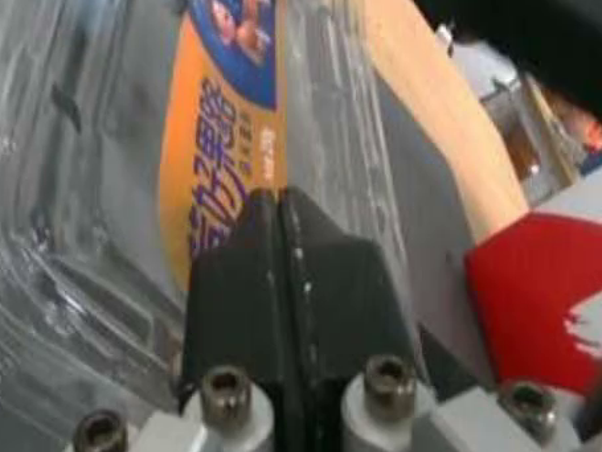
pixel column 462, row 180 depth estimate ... 21.0 inches
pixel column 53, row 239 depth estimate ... 5.5 inches
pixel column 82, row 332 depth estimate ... 5.5 inches
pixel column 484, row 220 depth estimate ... 21.5 inches
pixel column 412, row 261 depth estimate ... 13.6 inches
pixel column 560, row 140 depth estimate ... 61.9 inches
